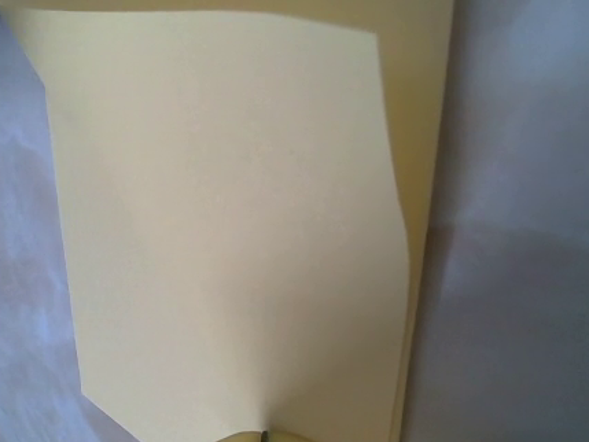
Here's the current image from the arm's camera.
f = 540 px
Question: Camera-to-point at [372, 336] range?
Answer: Approx. 7.1 cm

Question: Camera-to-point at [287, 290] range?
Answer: Approx. 7.9 cm

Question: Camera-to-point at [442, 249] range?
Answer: Approx. 6.4 cm

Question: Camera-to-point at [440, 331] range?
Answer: Approx. 6.6 cm

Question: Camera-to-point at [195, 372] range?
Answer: Approx. 10.1 cm

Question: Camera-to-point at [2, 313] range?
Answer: Approx. 17.3 cm

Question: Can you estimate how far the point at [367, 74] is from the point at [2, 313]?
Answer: Approx. 15.9 cm

